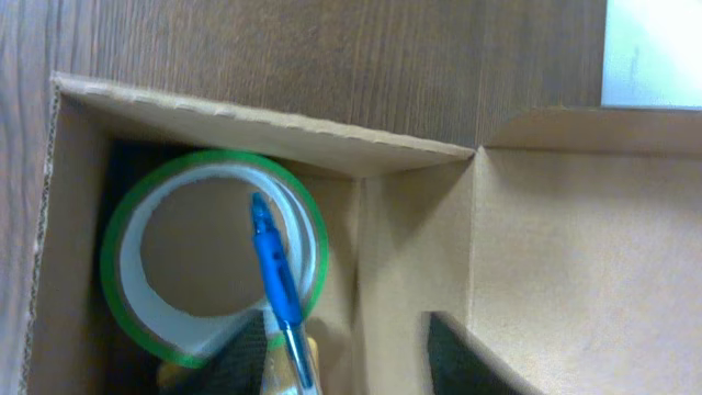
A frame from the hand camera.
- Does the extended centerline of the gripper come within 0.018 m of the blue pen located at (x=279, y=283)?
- No.
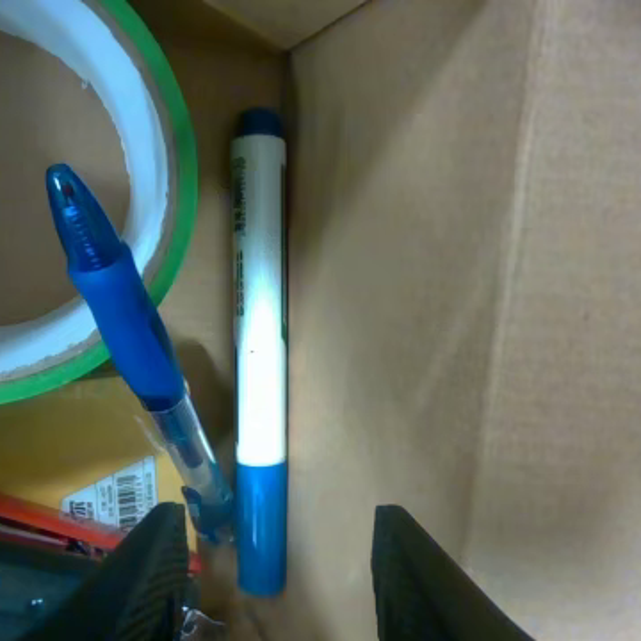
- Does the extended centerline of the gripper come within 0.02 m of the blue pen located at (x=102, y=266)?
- No.
